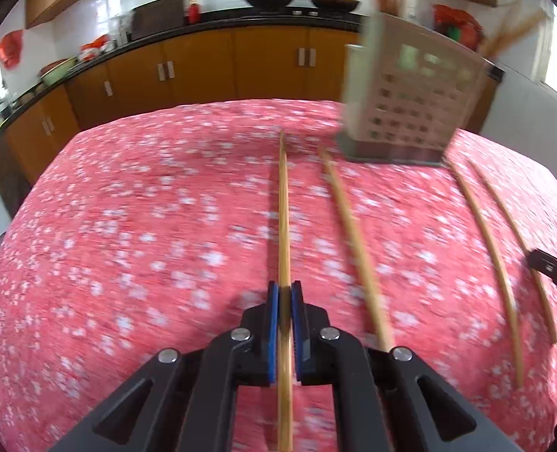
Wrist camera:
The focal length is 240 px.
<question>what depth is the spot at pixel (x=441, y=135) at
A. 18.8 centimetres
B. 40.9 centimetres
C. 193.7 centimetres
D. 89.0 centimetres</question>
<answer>A</answer>
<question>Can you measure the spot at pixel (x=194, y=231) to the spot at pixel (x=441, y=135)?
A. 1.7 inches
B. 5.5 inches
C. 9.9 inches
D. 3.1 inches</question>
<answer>C</answer>
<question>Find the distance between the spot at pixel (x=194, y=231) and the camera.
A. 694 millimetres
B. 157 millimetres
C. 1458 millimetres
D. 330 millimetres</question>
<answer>B</answer>
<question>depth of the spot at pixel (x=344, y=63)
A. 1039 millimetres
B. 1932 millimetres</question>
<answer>A</answer>
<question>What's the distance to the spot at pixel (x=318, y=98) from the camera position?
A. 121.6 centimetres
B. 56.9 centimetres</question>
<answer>A</answer>
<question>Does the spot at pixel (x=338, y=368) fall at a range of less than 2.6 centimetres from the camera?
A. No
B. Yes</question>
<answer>A</answer>
